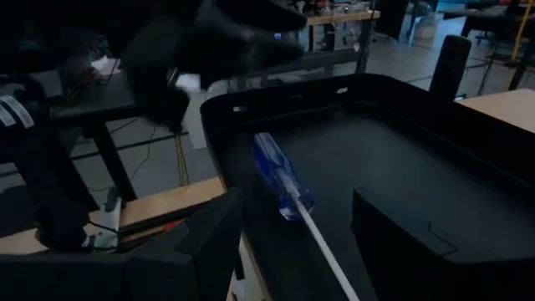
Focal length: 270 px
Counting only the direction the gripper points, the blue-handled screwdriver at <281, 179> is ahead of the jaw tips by 8 cm.
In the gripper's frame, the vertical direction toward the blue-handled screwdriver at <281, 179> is down.
